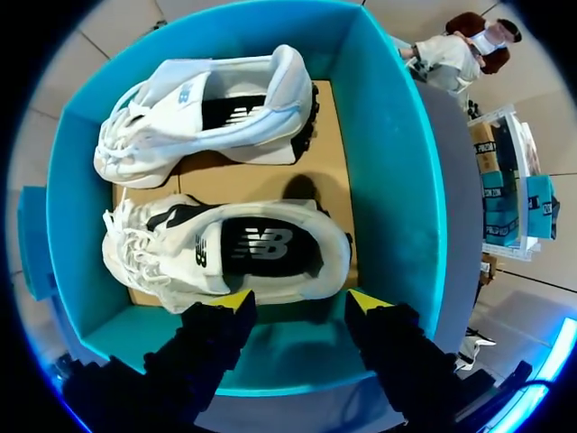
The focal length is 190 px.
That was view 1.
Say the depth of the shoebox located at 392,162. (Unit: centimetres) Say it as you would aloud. Thirteen centimetres.
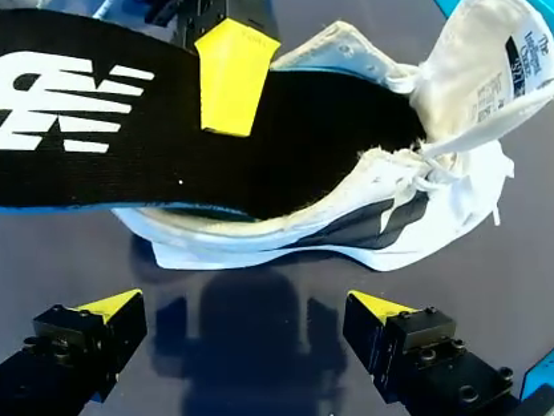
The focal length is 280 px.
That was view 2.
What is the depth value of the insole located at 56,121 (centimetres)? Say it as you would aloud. Five centimetres.
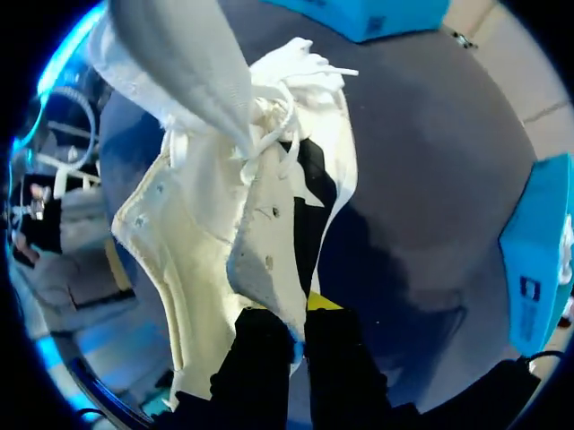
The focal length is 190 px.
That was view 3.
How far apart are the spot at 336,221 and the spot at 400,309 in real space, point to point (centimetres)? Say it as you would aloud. Fifteen centimetres.
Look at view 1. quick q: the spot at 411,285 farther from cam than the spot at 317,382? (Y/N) Y.
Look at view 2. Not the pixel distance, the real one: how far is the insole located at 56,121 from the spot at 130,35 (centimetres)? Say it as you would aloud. Four centimetres.
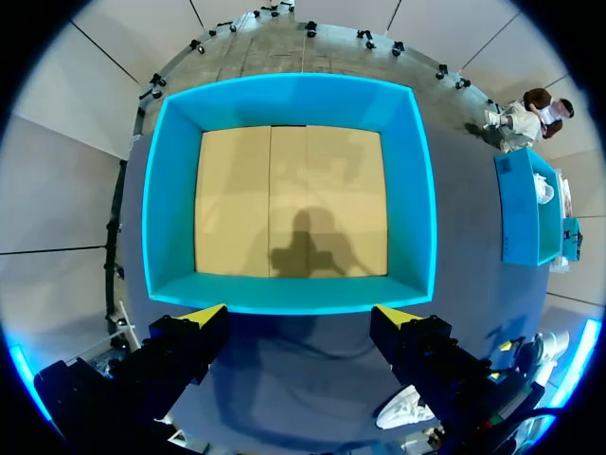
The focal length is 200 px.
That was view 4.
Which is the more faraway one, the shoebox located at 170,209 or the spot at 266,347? The spot at 266,347.
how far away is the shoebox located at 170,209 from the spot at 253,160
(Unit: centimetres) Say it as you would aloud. Seventeen centimetres.
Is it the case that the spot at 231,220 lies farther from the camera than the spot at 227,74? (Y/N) N.
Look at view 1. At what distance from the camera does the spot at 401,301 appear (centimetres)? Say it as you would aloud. Thirteen centimetres.
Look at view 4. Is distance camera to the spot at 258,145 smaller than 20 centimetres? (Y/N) N.
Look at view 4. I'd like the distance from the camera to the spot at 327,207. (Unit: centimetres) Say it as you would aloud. Thirty-four centimetres.
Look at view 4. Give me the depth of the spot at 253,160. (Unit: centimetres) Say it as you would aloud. Thirty-four centimetres.
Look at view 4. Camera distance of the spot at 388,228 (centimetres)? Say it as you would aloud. Thirty-four centimetres.
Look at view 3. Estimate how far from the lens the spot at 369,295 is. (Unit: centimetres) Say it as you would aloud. Twenty-one centimetres.
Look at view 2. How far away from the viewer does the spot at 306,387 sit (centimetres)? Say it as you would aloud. Seventeen centimetres.
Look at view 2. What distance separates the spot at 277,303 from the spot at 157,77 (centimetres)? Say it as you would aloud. Sixteen centimetres.
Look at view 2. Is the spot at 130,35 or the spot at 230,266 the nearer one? The spot at 130,35.
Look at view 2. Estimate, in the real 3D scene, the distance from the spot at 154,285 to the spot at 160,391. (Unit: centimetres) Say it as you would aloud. Eight centimetres.
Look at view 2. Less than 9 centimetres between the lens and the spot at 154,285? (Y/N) N.
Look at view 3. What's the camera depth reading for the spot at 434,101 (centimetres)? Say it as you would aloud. Nineteen centimetres.
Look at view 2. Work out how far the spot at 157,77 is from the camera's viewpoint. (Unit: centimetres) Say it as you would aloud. Eight centimetres.
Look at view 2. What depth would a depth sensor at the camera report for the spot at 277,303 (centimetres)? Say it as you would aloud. Nineteen centimetres.
